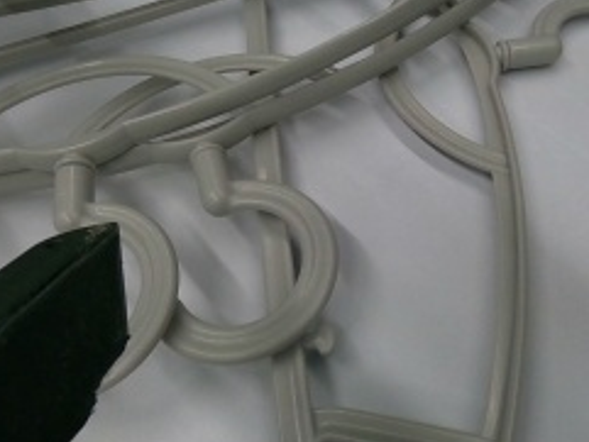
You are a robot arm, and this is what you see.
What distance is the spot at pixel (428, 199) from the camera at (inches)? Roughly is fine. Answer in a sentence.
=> From where the picture was taken, the spot at pixel (428, 199) is about 8 in away.
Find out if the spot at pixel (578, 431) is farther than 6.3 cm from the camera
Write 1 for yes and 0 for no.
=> 1
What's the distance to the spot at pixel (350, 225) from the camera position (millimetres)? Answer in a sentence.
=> The depth of the spot at pixel (350, 225) is 199 mm.
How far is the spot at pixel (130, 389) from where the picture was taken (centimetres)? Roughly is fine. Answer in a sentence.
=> The distance from the camera to the spot at pixel (130, 389) is 18 cm.
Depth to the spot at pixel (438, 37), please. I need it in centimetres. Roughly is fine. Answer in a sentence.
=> The spot at pixel (438, 37) lies at roughly 24 cm from the camera.
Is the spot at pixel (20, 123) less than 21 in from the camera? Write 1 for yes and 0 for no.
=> 1
